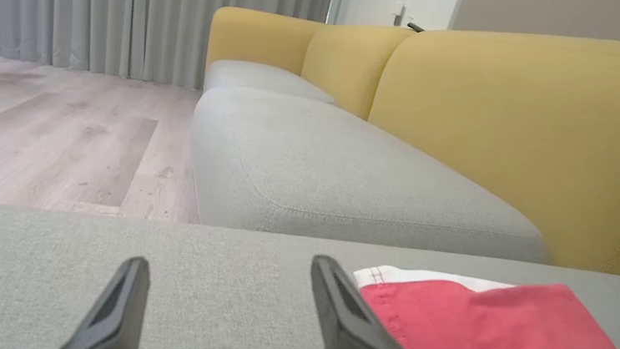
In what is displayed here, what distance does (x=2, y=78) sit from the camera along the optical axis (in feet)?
7.79

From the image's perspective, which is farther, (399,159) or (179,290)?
(399,159)

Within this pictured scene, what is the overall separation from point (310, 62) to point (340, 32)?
416 millimetres

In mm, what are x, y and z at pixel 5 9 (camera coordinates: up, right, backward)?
(1328, -2366, -2969)

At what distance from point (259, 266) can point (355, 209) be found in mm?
335

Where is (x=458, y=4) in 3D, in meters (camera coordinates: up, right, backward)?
(0.682, 0.587, -1.912)

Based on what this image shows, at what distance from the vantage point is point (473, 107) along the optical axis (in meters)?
1.15

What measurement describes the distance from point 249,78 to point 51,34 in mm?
2232

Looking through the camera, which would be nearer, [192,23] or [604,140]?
[604,140]

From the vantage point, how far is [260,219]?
61.3cm

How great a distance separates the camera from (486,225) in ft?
2.43

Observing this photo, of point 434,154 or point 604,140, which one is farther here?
point 434,154

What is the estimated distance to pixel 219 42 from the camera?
2.79 m

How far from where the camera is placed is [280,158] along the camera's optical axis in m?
0.76

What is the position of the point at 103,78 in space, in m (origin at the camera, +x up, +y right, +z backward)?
(0.791, -1.642, -3.157)

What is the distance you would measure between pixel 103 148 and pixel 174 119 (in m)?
0.77

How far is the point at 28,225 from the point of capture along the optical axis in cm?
31.5

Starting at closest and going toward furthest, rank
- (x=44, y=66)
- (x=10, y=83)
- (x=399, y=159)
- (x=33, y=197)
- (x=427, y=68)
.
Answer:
(x=399, y=159) → (x=33, y=197) → (x=427, y=68) → (x=10, y=83) → (x=44, y=66)

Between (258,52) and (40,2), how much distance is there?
185.2 centimetres

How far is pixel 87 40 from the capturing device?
10.537 ft

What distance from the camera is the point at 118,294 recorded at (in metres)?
0.08

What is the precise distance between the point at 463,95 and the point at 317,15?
8.945 feet

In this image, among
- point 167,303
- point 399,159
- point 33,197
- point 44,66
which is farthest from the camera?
point 44,66
